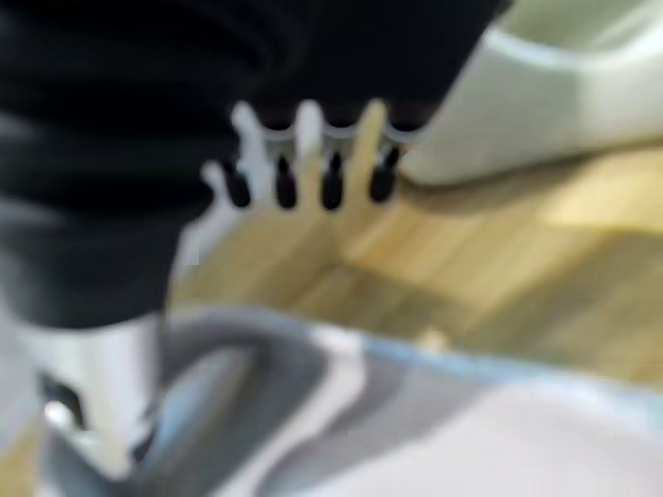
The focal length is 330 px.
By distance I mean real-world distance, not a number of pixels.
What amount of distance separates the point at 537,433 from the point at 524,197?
0.105 m

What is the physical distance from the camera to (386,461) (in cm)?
10.4

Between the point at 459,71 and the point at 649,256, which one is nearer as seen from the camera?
the point at 459,71

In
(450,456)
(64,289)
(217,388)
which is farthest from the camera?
(217,388)

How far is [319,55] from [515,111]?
0.386 ft

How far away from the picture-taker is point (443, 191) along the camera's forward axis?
0.175 meters

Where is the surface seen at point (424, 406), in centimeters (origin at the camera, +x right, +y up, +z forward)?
(3.5, -4.6, 10.6)

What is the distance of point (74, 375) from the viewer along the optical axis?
7.4cm

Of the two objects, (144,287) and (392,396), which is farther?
(392,396)

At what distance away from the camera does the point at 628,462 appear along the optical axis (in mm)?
78

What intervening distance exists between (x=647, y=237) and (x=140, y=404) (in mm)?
172

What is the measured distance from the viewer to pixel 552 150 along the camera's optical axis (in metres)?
0.145

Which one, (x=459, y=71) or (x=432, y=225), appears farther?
(x=432, y=225)

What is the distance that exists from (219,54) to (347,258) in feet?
0.452

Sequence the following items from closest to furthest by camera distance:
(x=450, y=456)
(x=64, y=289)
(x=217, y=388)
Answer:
1. (x=64, y=289)
2. (x=450, y=456)
3. (x=217, y=388)

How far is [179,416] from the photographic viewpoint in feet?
0.436

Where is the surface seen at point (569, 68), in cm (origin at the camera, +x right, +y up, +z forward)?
(9.5, 7.4, 12.3)

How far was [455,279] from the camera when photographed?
147mm

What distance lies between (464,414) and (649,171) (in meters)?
0.120

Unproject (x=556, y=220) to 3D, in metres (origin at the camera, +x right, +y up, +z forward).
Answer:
(0.102, 0.019, 0.138)

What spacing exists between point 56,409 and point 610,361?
6.24 inches

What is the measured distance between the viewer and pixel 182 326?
12.0 centimetres

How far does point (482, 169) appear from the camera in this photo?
164 millimetres
